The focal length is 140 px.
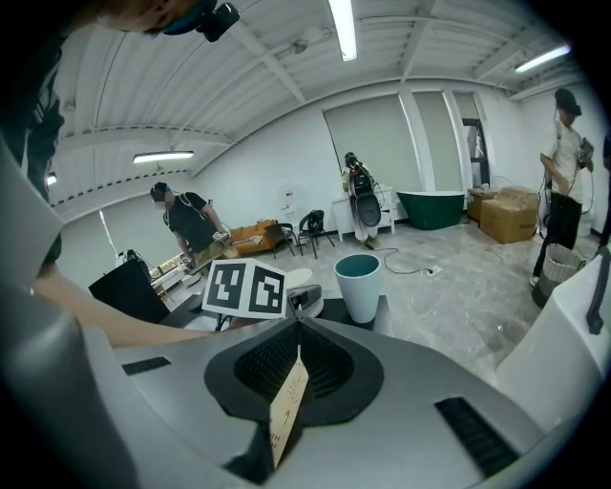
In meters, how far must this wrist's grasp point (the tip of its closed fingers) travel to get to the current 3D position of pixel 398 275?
1.579

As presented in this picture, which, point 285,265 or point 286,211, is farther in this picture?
point 286,211

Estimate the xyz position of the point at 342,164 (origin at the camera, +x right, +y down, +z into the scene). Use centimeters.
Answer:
(73.7, -153.2, 251.8)

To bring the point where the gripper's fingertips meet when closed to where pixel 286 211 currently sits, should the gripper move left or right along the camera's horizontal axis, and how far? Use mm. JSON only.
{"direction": "left", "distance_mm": 321}

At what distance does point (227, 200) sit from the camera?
3.365 m

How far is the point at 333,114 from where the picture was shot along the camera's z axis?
2.150 m

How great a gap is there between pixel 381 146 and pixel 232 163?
3.205 meters

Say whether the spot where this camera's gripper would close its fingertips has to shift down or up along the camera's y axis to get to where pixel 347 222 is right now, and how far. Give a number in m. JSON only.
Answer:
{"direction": "up", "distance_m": 0.434}

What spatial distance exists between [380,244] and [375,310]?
6.733 feet

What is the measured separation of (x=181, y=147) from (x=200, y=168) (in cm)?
100.7

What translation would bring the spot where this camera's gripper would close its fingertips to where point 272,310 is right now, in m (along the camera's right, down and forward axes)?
(-0.031, 0.027, 0.058)

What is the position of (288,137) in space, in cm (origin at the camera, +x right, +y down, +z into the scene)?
(-29.6, -213.2, 247.0)

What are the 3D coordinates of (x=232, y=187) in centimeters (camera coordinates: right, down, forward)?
(-174.2, -139.4, 319.4)

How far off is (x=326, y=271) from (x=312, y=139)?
7.939 ft

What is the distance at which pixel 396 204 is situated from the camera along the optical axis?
2.352m

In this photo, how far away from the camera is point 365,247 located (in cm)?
210.3

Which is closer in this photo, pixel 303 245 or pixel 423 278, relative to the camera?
pixel 423 278

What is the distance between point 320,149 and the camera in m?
2.448

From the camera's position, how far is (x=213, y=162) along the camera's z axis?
306.4cm

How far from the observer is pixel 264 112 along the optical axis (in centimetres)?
216.4

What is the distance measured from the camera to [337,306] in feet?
1.056

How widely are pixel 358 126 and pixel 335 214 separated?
1753 mm

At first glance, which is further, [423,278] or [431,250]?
[431,250]

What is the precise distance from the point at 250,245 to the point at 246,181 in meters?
1.477

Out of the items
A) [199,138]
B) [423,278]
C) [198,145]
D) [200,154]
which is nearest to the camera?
[423,278]

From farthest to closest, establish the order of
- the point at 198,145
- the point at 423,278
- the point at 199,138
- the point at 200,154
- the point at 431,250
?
the point at 200,154, the point at 198,145, the point at 199,138, the point at 431,250, the point at 423,278

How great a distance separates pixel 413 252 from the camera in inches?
60.96
